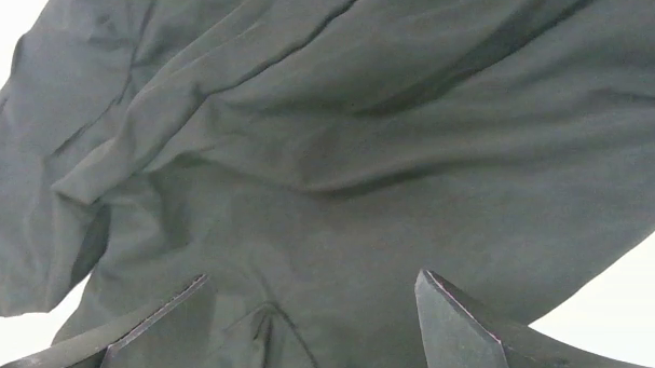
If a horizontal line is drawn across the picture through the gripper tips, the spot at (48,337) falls below it.
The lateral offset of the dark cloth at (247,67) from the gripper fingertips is 0.040m to the left.
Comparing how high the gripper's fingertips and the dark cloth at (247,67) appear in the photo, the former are lower.
